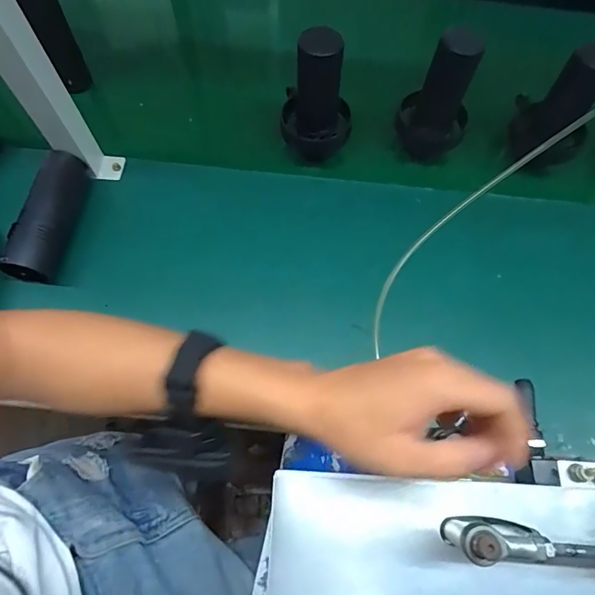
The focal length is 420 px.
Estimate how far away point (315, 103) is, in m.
0.514
